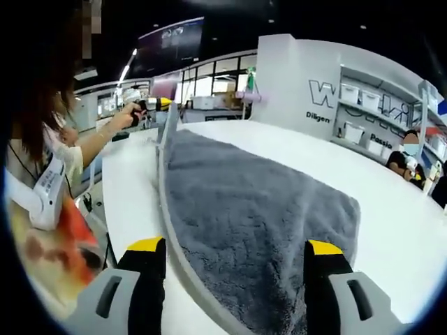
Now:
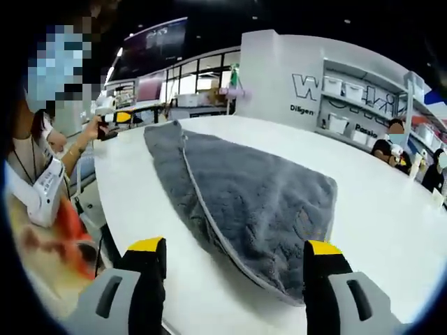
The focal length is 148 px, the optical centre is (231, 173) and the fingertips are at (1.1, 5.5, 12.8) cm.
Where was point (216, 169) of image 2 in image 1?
[234, 185]
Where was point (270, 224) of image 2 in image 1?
[295, 258]
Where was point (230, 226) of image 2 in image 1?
[252, 261]
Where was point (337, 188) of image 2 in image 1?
[360, 211]
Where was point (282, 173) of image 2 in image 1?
[305, 193]
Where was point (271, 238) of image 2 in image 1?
[294, 275]
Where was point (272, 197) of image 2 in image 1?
[296, 225]
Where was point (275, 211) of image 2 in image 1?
[300, 242]
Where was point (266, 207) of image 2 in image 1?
[292, 238]
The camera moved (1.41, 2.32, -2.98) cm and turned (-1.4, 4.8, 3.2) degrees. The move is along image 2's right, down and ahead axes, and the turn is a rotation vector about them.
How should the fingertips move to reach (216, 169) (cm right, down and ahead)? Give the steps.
Match in image 1: (234, 185)
Lens distortion: small
Corrected for the turn = (234, 185) rotated by (1.4, -4.8, -3.2) degrees = (222, 182)
Parallax in y = 182 - 169 = 13 px
Pixels from centre = 182 - 173 = 9 px
Depth = (focal length * move down - pixels from centre * move ahead) / parallax = (148 * 2.32 - 9 * (-2.98)) / 13 = (343.36 - (-26.82)) / 13 = 370.18 / 13 = 28.5 cm
Right of the camera ≈ -2.8 cm
Down from the camera ≈ -0.9 cm
From the fingertips = (right, down, depth) - fingertips = (-2.8, -0.9, 28.5) - (1.1, 5.5, 12.8) = (-3.9, -6.4, 15.7) cm
Is that point where the fingertips would close? no
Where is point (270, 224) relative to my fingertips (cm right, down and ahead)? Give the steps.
Match in image 1: (295, 258)
Lens distortion: too large to triangulate
Depth by eye ≈ 16.6 cm
Right of the camera ≈ 4.7 cm
Down from the camera ≈ 6.1 cm
From the fingertips = (right, down, depth) - fingertips = (4.7, 6.1, 16.6) - (1.1, 5.5, 12.8) = (3.6, 0.6, 3.8) cm
Is that point where the fingertips would close? no
